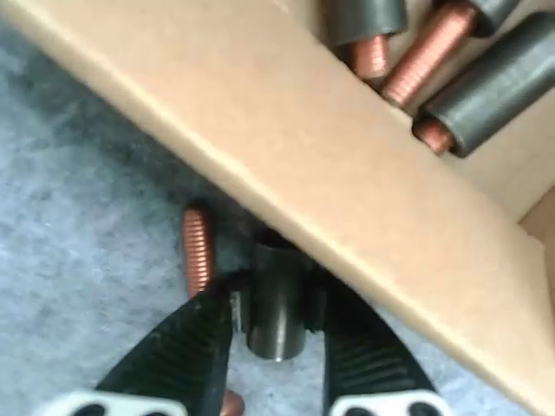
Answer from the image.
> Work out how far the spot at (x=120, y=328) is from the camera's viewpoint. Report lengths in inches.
About 4.8 inches.
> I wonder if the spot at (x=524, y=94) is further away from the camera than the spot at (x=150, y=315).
No.
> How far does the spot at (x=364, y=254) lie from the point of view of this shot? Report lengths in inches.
About 2.4 inches.
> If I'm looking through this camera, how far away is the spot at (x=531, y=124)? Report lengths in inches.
About 4.2 inches.
